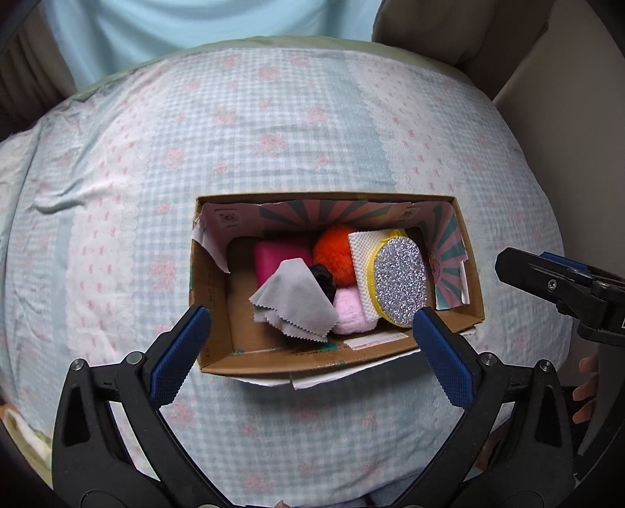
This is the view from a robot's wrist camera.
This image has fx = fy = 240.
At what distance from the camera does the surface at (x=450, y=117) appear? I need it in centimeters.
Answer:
The depth is 47 centimeters.
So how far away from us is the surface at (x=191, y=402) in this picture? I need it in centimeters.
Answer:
23 centimeters.
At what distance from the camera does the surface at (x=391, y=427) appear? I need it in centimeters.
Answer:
About 25 centimeters from the camera.
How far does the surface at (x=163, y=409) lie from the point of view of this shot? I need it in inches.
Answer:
Depth: 9 inches.
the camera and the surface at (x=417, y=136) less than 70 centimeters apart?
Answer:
Yes
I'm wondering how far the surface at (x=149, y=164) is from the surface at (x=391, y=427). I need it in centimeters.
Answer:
Looks like 57 centimeters.
